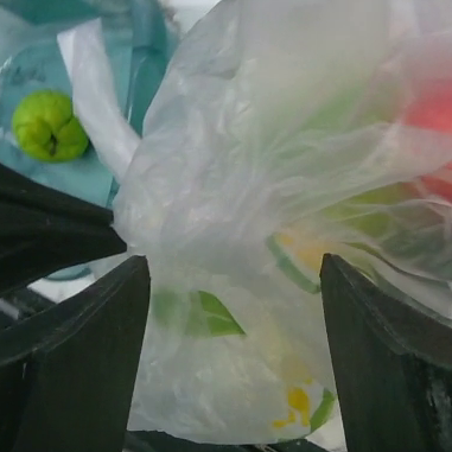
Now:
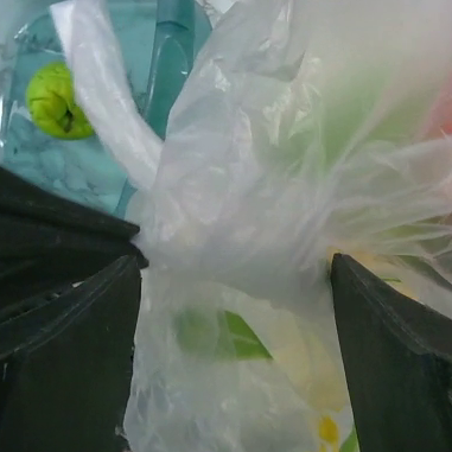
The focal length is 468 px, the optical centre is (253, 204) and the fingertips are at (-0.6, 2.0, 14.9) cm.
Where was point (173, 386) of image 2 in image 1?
[151, 356]
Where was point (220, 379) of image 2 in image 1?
[194, 351]
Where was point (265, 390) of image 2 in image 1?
[238, 363]
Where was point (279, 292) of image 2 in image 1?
[231, 267]
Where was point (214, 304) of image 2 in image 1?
[189, 283]
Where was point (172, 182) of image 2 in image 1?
[141, 170]
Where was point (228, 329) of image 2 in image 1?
[201, 306]
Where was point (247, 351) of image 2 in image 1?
[221, 328]
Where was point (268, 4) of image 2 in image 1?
[221, 19]
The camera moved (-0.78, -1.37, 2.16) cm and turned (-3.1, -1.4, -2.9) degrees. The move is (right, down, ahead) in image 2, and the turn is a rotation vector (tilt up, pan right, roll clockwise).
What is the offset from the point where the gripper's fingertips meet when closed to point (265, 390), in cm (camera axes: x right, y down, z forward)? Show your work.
In image 1: (238, 363)
Lens distortion: small
Without the rotation = (238, 363) rotated by (3.1, 1.4, 2.9) degrees = (242, 334)
Shift in y = 334 - 390 = -56 px
Pixels from centre = 334 - 204 = 130 px
Depth = (focal length * move down - pixels from centre * move ahead) / shift = (468 * (-1.37) - 130 * 2.16) / (-56) = (-641.16 - 280.8) / (-56) = -921.96 / (-56) = 16.5 cm
Right of the camera = (x - centre x) * depth / focal length = (265 - 253) * 16.5 / 468 = 0.4 cm
Down from the camera = (y - centre y) * depth / focal length = (390 - 204) * 16.5 / 468 = 6.6 cm
Offset = (right, down, depth) - fingertips = (0.4, 6.6, 16.5) - (-0.6, 2.0, 14.9) = (1.0, 4.6, 1.6) cm
Between the fingers? no
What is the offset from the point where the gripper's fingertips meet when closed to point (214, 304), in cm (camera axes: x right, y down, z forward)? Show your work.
In image 1: (189, 283)
Lens distortion: small
Without the rotation = (189, 283) rotated by (3.1, 1.4, 2.9) degrees = (198, 254)
Shift in y = 254 - 304 = -50 px
Pixels from centre = 254 - 204 = 50 px
Depth = (focal length * move down - pixels from centre * move ahead) / shift = (468 * (-1.37) - 50 * 2.16) / (-50) = (-641.16 - 108) / (-50) = -749.16 / (-50) = 15.0 cm
Right of the camera = (x - centre x) * depth / focal length = (214 - 253) * 15.0 / 468 = -1.2 cm
Down from the camera = (y - centre y) * depth / focal length = (304 - 204) * 15.0 / 468 = 3.2 cm
Offset = (right, down, depth) - fingertips = (-1.2, 3.2, 15.0) - (-0.6, 2.0, 14.9) = (-0.6, 1.2, 0.1) cm
Between the fingers? yes
